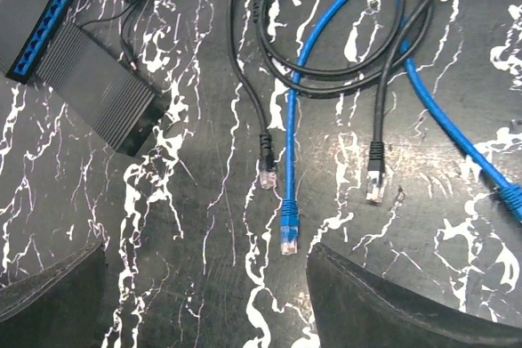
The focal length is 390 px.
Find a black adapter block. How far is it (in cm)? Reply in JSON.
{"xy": [114, 100], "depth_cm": 36.3}
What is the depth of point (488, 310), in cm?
26.2
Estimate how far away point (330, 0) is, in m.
0.312
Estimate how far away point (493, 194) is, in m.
0.263
